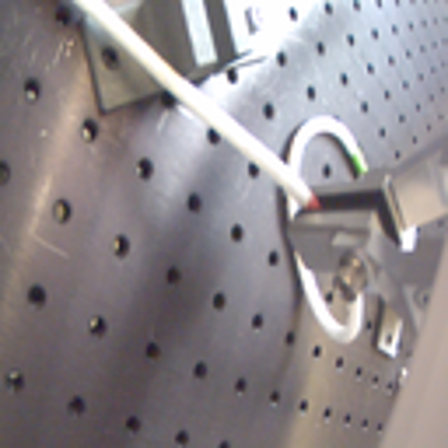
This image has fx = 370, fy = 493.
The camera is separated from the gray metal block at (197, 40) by 4.7 in.
